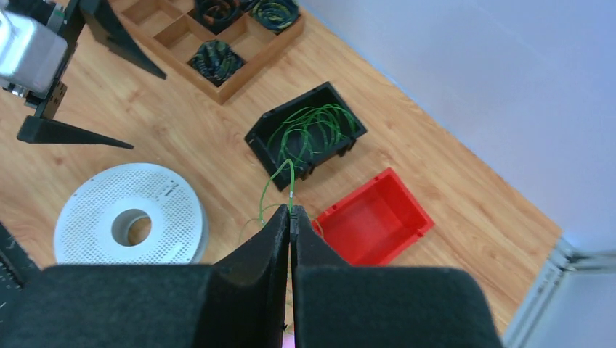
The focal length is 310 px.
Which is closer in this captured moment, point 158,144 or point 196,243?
point 196,243

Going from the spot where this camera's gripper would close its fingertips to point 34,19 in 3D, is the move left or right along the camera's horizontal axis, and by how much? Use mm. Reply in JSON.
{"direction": "left", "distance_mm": 178}

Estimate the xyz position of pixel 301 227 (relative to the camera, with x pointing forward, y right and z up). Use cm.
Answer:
(11.2, -0.1, -2.0)

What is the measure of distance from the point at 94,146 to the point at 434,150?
645mm

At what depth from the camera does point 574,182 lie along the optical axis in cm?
54.3

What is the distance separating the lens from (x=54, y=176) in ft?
1.710

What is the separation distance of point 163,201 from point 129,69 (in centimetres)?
31.2

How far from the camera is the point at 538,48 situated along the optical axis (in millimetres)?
448

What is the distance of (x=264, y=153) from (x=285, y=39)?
0.266 m

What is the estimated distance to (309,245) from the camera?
94 millimetres

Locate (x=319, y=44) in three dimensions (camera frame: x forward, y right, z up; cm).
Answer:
(69.6, 3.3, 28.5)

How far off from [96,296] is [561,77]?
596 mm

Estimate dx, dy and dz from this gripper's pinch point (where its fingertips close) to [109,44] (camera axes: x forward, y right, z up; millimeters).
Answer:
(162, -191, 148)

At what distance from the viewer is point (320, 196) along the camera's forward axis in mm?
575

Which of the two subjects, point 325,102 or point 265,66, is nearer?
point 325,102

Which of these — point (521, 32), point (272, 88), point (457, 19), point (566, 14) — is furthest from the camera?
point (272, 88)

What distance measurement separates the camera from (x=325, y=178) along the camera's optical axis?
589 mm

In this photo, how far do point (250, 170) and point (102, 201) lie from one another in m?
0.236

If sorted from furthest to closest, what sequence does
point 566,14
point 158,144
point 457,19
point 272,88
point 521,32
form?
point 272,88
point 158,144
point 457,19
point 521,32
point 566,14

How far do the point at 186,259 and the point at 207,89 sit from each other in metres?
0.314

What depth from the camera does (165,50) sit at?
58.4 centimetres

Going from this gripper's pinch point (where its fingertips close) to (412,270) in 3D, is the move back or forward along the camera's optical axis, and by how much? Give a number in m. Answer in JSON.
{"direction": "back", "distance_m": 0.115}

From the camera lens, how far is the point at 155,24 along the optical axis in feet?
2.123

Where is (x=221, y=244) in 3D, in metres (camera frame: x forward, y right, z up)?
(0.523, -0.140, -0.122)

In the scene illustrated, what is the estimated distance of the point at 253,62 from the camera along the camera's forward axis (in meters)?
0.603

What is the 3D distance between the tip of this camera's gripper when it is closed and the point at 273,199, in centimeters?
41.7

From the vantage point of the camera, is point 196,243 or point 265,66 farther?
point 265,66
